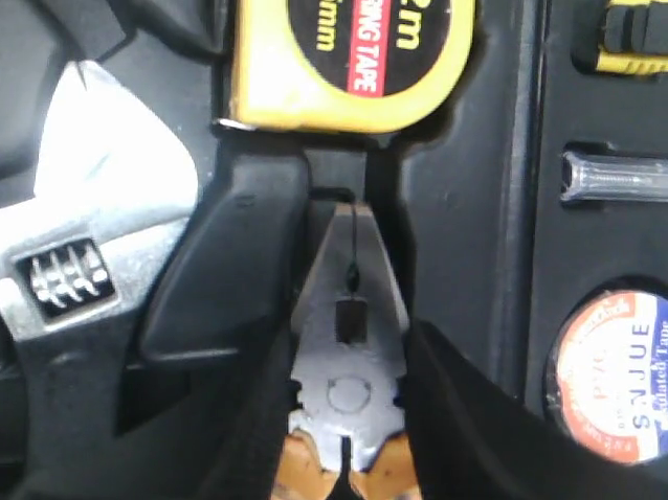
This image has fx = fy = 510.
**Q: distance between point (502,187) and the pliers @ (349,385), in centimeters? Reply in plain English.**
The segment joining point (502,187) and the pliers @ (349,385) has a length of 6.5cm.

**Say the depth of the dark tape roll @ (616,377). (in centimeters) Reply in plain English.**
In camera coordinates, the dark tape roll @ (616,377) has a depth of 15.7cm.

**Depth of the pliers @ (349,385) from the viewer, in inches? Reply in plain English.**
From the viewpoint of this photo, the pliers @ (349,385) is 4.4in away.

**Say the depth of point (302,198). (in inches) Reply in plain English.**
In camera coordinates, point (302,198) has a depth of 4.8in.

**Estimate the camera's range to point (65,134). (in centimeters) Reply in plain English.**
Measured from the camera, point (65,134) is 10.4cm away.

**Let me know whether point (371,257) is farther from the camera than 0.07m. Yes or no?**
yes

